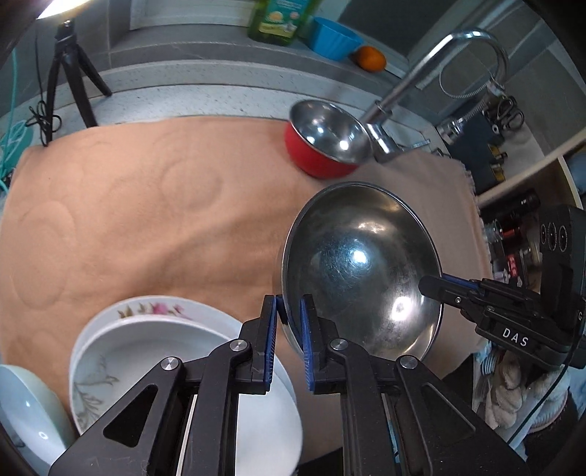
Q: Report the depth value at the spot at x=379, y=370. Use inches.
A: 2.6 in
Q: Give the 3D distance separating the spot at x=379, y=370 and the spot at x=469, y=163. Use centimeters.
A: 65.0 cm
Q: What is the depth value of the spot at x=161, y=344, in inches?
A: 5.4 in
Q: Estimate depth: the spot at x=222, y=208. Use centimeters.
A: 21.3 cm
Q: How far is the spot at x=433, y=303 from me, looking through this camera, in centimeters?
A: 15.6 cm
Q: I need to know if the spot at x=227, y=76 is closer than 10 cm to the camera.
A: no
